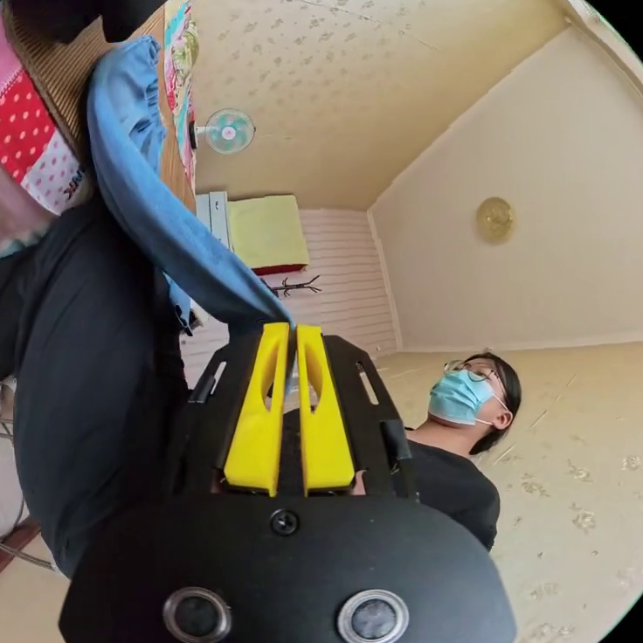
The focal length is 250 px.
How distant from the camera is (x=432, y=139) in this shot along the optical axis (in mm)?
2344

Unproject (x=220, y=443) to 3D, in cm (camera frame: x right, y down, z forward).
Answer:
(-3.0, 3.7, 6.4)

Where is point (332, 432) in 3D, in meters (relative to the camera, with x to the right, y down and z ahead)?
(0.004, 0.035, 0.072)

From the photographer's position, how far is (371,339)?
12.288 feet

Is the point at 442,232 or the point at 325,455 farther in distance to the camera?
the point at 442,232

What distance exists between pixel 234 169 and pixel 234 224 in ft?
2.319

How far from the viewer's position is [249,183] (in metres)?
2.743

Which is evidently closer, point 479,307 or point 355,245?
point 479,307

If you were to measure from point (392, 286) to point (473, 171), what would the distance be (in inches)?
82.90

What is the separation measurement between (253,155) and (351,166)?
4.040ft

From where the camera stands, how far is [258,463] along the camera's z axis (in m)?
0.062

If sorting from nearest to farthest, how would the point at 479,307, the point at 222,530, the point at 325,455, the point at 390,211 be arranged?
1. the point at 222,530
2. the point at 325,455
3. the point at 479,307
4. the point at 390,211

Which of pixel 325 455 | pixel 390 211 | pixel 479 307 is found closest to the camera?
pixel 325 455

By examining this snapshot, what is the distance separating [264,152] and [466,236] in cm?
238.8

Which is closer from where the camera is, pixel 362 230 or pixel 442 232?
pixel 442 232

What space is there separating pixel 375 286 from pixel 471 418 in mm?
3454

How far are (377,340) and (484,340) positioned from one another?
165.8cm

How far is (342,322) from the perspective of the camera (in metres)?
3.609

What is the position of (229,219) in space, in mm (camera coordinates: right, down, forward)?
(-1152, -1313, 2843)

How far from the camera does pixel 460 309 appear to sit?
2689mm

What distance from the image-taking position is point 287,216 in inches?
122.70

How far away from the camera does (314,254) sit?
3545 mm

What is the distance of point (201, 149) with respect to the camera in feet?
6.378
